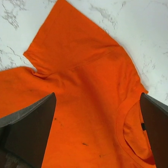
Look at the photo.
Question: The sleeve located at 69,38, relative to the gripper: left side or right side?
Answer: left

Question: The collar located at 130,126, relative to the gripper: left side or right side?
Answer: right

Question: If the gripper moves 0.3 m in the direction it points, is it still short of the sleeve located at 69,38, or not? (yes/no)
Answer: no

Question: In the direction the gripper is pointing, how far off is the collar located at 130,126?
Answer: 5.5 cm

